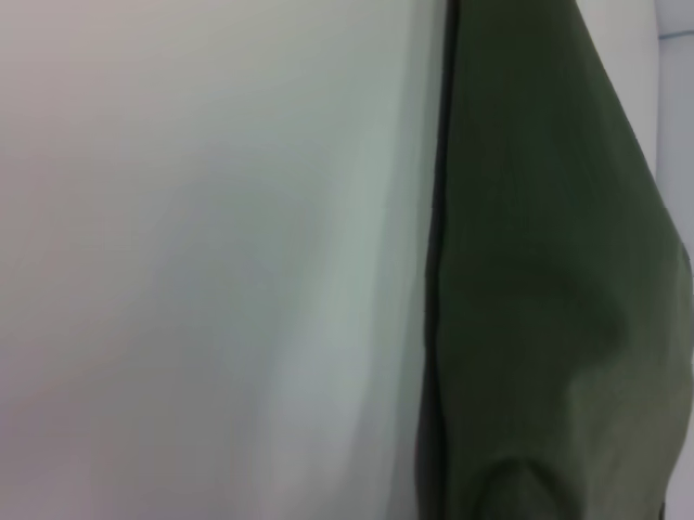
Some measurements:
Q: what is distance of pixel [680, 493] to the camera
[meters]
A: 0.730 meters
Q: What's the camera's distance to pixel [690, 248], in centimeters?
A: 86.3 centimeters
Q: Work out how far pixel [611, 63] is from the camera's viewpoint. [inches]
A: 22.6 inches
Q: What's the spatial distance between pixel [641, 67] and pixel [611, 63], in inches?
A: 10.5 inches
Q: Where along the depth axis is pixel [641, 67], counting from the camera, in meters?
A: 0.800 meters
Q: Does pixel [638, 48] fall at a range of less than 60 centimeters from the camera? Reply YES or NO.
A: NO
